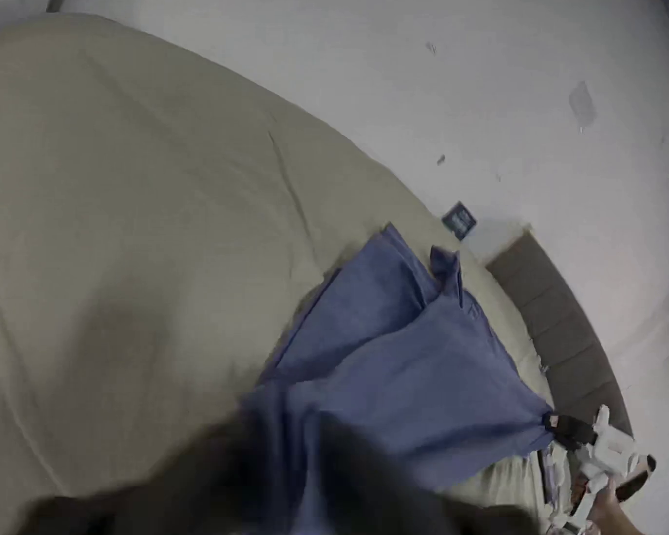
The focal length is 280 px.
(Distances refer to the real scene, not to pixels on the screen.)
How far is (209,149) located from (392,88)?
844mm

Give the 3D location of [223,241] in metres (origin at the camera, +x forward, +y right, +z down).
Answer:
(0.178, -0.075, -0.019)

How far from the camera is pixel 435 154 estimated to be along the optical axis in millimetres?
1012

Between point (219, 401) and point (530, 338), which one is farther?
point (530, 338)

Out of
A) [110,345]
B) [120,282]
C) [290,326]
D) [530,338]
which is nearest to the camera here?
[110,345]

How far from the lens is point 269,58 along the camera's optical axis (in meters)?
0.723

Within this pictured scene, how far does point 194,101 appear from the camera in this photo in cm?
30.7

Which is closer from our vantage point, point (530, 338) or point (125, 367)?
point (125, 367)

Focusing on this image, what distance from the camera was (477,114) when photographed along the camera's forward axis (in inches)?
35.28

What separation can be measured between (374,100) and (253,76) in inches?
16.18

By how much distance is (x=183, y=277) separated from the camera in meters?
0.141

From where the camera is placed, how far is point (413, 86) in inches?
32.63

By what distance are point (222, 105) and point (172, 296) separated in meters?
0.366

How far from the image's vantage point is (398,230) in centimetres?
50.9

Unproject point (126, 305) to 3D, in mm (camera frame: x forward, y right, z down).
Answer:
(107, -100, 16)

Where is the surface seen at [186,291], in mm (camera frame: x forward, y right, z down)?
(137, -81, 12)

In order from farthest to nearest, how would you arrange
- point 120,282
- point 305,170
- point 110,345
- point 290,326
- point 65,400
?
point 305,170
point 290,326
point 120,282
point 110,345
point 65,400

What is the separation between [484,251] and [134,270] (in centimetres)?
152.4

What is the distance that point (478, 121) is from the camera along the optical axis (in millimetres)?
914

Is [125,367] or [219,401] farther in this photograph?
[219,401]

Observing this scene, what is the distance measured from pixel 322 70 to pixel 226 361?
3.123 ft

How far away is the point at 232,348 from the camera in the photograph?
13.7cm
